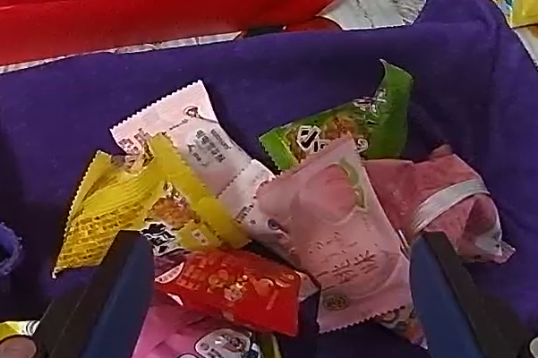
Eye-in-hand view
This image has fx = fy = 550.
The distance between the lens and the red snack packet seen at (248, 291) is 7.6 inches.
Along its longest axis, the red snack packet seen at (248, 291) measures 1.9 inches.
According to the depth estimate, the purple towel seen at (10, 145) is 9.9 inches from the camera.
